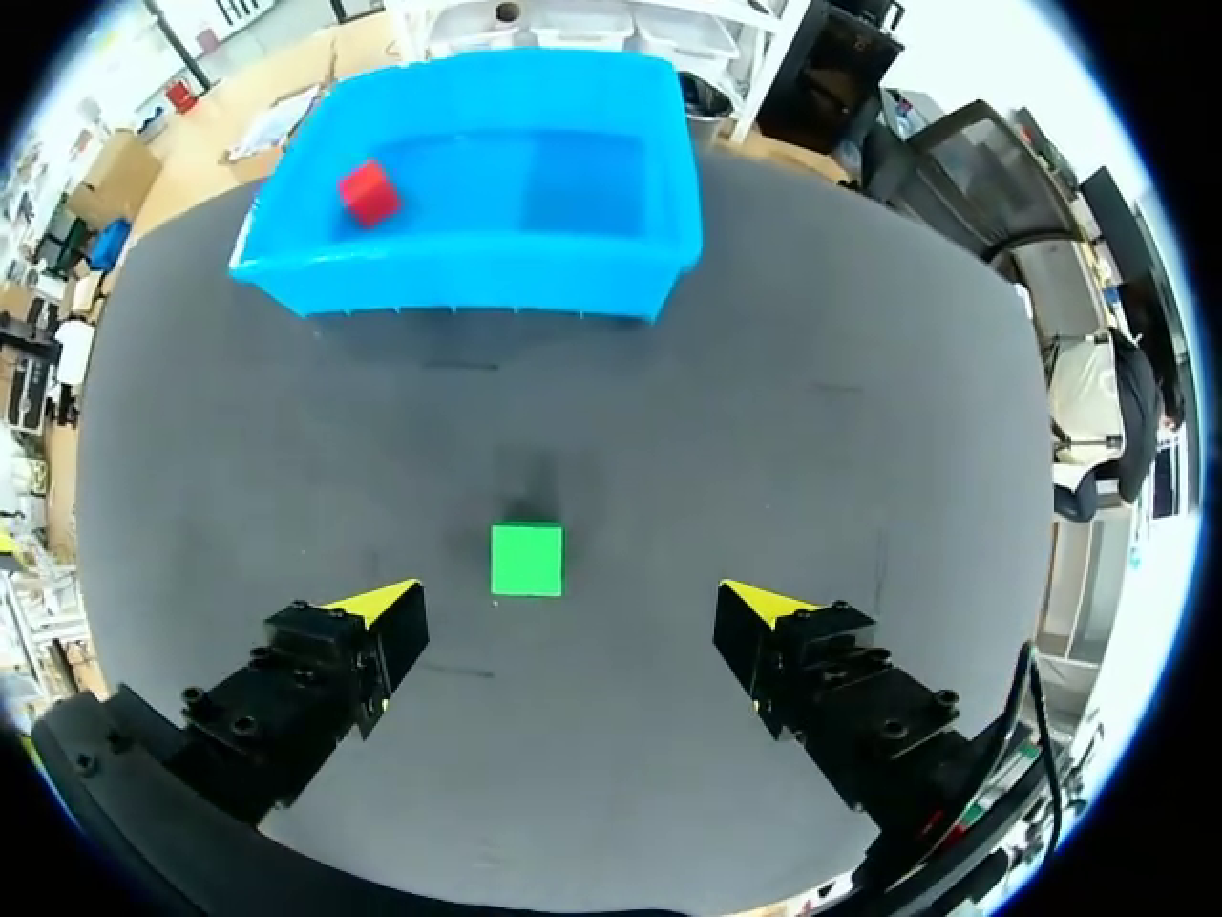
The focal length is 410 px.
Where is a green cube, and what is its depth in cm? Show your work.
Pixel: (529, 558)
Endpoints: (491, 560), (562, 560)
Size in the image = 562 - 491 = 71 px
Physical size ≈ 2.9 cm
Depth = focal length × physical size / size in the image = 410 × 2.9 / 71 = 16.7 cm
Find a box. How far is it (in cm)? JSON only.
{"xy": [480, 287], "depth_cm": 17.3}
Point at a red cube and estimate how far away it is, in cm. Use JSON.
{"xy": [365, 188], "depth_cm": 17.3}
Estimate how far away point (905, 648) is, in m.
0.18
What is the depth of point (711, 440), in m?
0.20
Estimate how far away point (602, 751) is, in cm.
17.3
